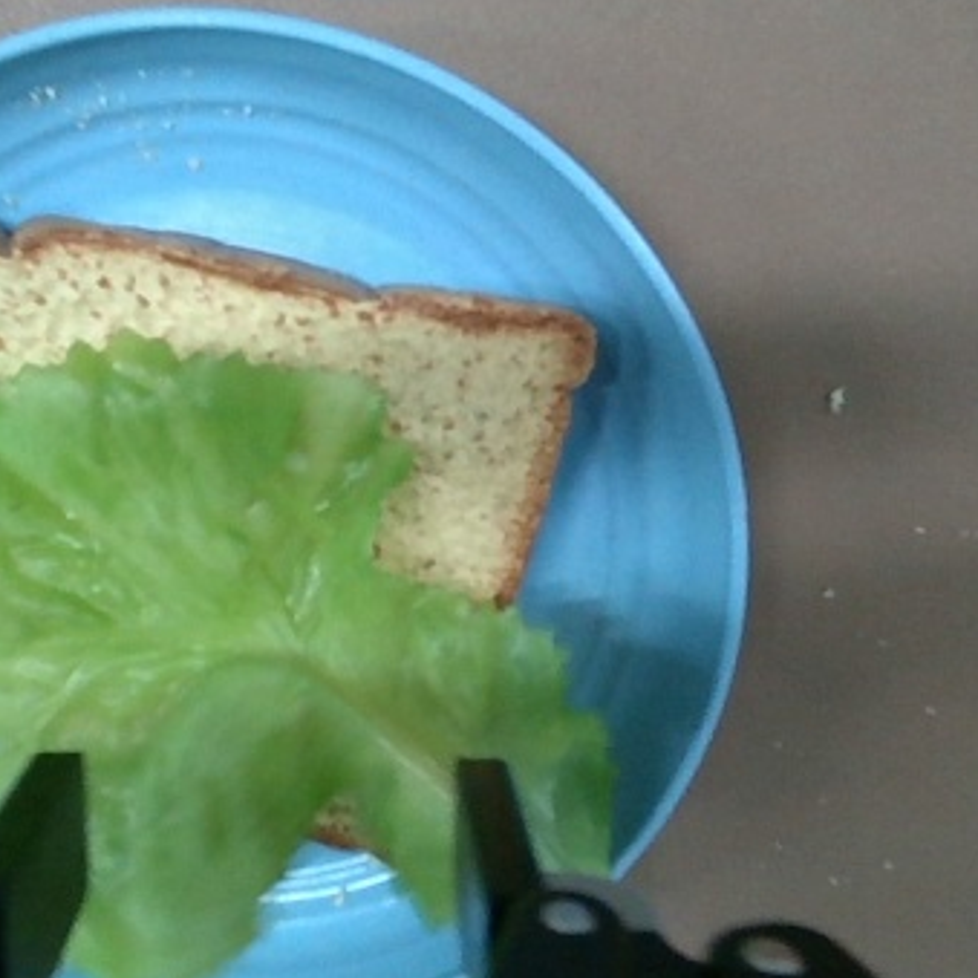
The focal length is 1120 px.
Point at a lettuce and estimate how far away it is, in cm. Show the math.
Location: (102, 552)
Edge pixels: (73, 352), (233, 954)
Apparent size = sqrt((233 - 73)^2 + (954 - 352)^2) = 623 px
Actual size: about 10.1 cm
Depth = focal length * actual size / apparent size = 1120 * 10.1 / 623 = 18.2 cm
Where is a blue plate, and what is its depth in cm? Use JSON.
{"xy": [281, 134], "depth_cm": 20.1}
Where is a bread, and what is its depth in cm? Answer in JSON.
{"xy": [480, 376], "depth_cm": 19.7}
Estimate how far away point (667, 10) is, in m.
0.20
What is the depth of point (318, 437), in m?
0.19
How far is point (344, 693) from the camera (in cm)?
17.4
